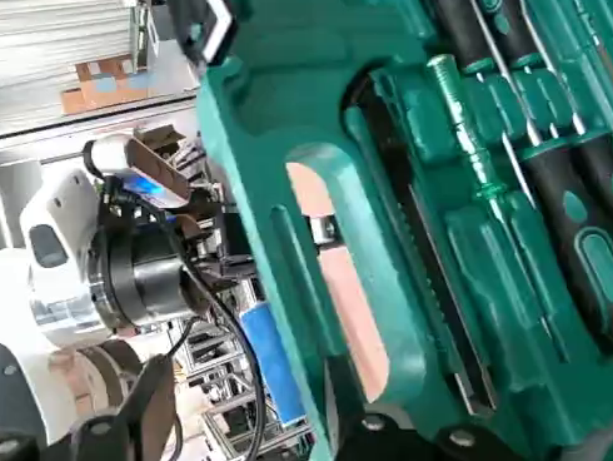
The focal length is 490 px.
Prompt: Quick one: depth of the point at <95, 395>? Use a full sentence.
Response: The point at <95, 395> lies at roughly 35.9 cm from the camera.

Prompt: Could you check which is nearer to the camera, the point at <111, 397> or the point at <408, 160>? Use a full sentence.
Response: In the depth comparison of the point at <111, 397> and the point at <408, 160>, the closer one is the point at <408, 160>.

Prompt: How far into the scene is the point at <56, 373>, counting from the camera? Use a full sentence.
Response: In camera coordinates, the point at <56, 373> has a depth of 33.2 cm.

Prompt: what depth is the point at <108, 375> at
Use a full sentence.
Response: The point at <108, 375> lies at roughly 37.5 cm from the camera.

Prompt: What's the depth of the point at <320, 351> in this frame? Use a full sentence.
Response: The distance between the camera and the point at <320, 351> comes out to 15.3 cm.

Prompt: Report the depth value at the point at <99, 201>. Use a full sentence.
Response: The range from the camera to the point at <99, 201> is 31.5 cm.

